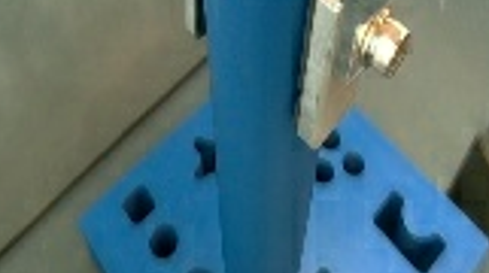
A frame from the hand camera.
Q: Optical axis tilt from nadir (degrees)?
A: roughly 37°
